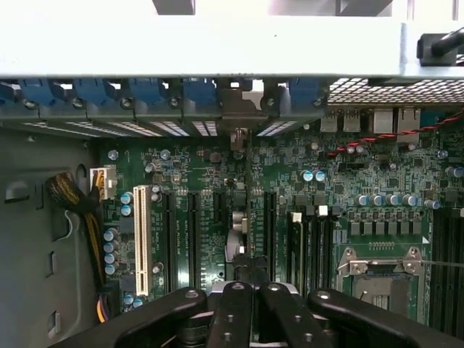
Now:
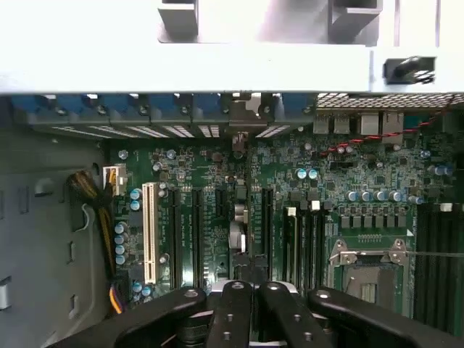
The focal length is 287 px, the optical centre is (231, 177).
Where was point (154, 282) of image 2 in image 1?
[146, 294]
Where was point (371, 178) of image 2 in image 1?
[383, 181]
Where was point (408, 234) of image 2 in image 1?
[424, 241]
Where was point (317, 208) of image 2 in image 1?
[325, 213]
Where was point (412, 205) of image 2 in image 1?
[427, 210]
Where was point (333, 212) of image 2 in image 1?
[341, 217]
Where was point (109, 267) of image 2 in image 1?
[98, 277]
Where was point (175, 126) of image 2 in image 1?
[164, 122]
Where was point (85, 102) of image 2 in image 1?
[57, 93]
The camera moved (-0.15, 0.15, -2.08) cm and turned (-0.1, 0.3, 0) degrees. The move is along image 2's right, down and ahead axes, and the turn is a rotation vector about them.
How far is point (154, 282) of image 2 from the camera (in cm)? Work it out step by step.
In image 1: (146, 294)
Lens distortion: small
Without the rotation = (146, 294) rotated by (0.1, -0.3, 0) degrees = (144, 294)
Shift in y = 294 - 282 = 12 px
Pixels from centre = 294 - 177 = 117 px
Depth = (focal length × move down - pixels from centre × move ahead) / shift = (287 × 0.15 - 117 × (-2.08)) / 12 = (43.05 - (-243.36)) / 12 = 286.41 / 12 = 23.9 cm
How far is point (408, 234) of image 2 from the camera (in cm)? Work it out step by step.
In image 1: (424, 241)
Lens distortion: small
Without the rotation = (424, 241) rotated by (0.1, -0.3, 0) degrees = (422, 240)
Shift in x = 422 - 408 = 14 px
Pixels from centre = 422 - 231 = 191 px
Depth = (focal length × move right - pixels from centre × move ahead) / shift = (287 × (-0.15) - 191 × (-2.08)) / 14 = (-43.05 - (-397.28)) / 14 = 354.23 / 14 = 25.3 cm
